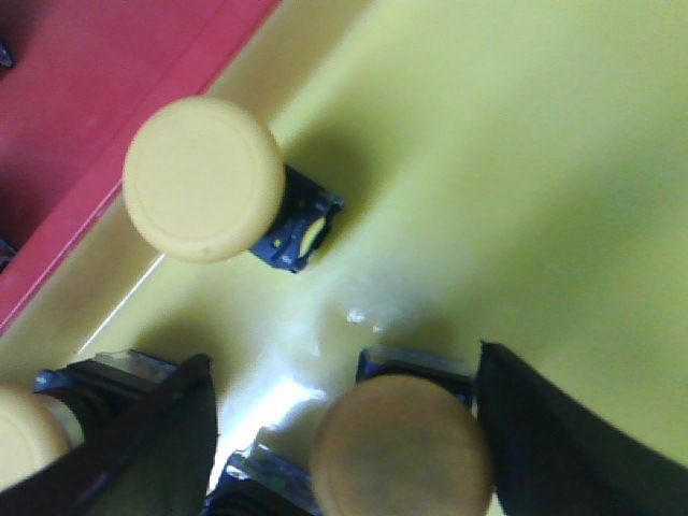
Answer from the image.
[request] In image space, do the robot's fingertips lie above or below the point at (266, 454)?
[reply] above
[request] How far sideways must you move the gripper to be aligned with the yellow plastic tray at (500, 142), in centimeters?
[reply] right by 5.2 cm
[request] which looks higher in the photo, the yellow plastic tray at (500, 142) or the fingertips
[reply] the yellow plastic tray at (500, 142)
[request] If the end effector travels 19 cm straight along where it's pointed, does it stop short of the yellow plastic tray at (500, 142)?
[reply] nope
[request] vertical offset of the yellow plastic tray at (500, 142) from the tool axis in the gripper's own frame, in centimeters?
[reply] up by 4.0 cm
